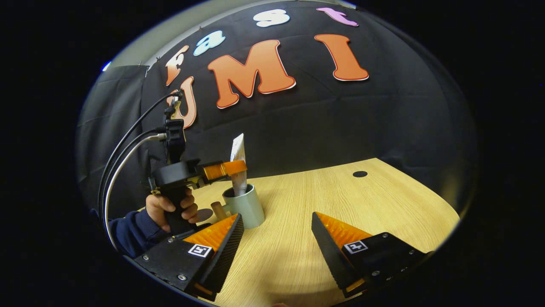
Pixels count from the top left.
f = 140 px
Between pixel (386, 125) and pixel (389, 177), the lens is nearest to pixel (389, 177).
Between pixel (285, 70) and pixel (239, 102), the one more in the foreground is pixel (285, 70).
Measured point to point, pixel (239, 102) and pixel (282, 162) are 0.356 meters apart.
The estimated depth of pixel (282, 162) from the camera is 0.602 meters.
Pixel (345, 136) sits 0.481 meters from the camera.
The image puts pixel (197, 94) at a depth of 0.566 meters.
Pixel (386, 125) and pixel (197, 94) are 0.903 meters apart.
